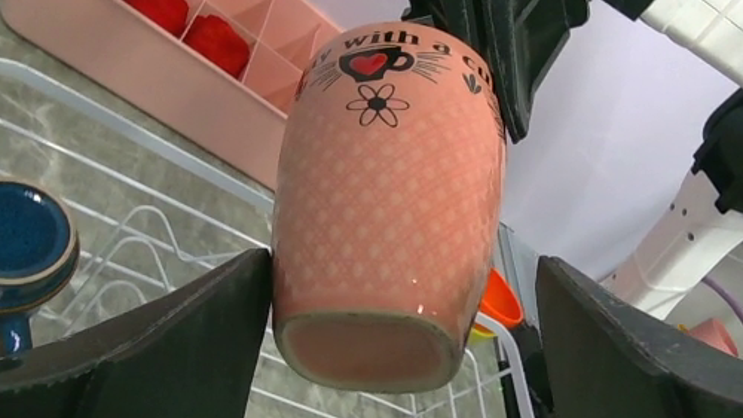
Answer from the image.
If the pink mug located at (393, 155) were perfectly sharp in this shot, would any blur on the blue mug located at (17, 249) come from it being in front of the focus or behind the focus?
A) behind the focus
B) in front of the focus
Answer: A)
Suppose someone mistakenly exchanged the positions of the pink mug located at (393, 155) and the blue mug located at (17, 249). Would the pink mug located at (393, 155) end up on the left or right of the blue mug located at (17, 249) from this camera's view?
A) right
B) left
Answer: B)
Rotate the picture so its left edge becomes the top. Is the blue mug located at (17, 249) now below or above the pink mug located at (393, 155)?
A) below
B) above
Answer: B)
